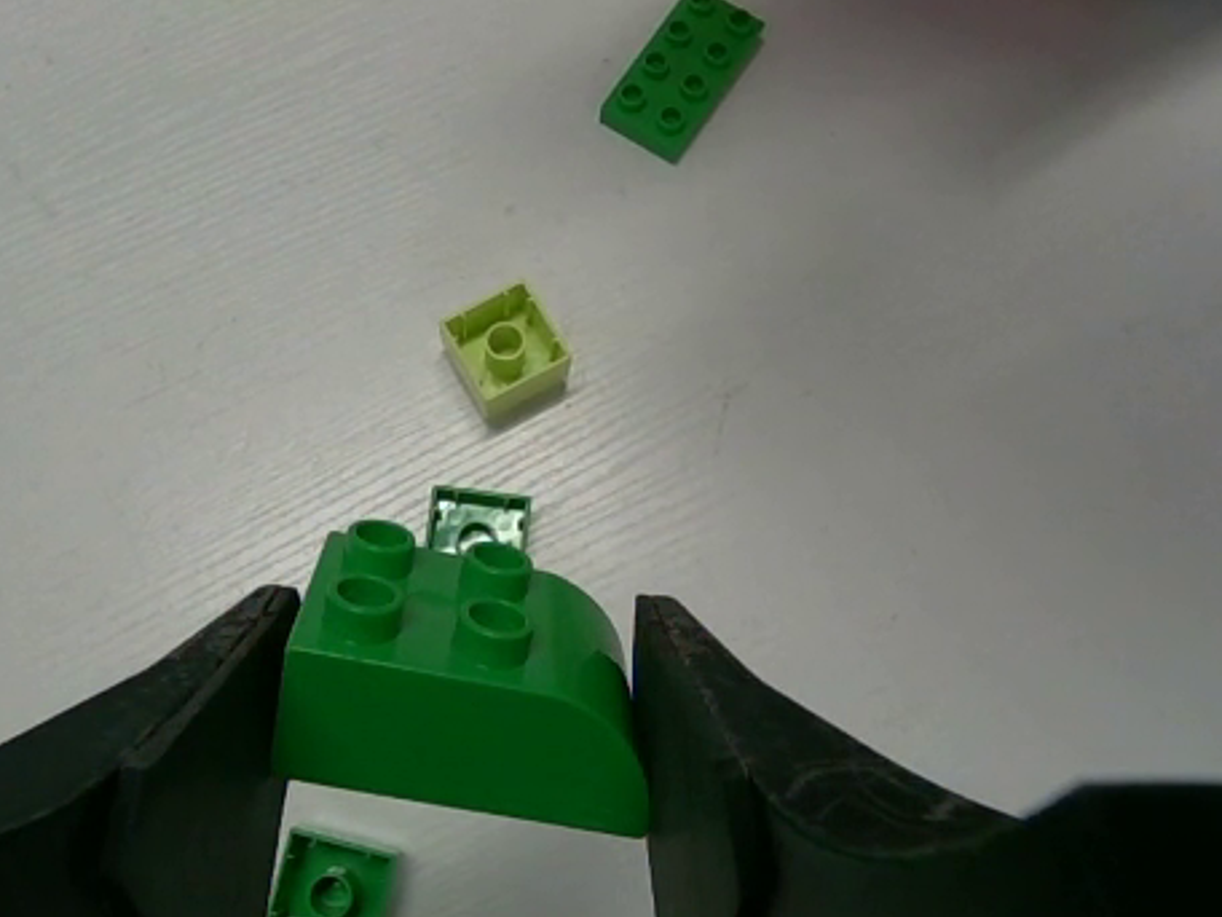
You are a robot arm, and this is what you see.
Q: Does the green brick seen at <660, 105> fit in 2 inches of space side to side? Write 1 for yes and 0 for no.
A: 1
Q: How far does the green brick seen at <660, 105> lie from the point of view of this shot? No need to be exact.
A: About 15 inches
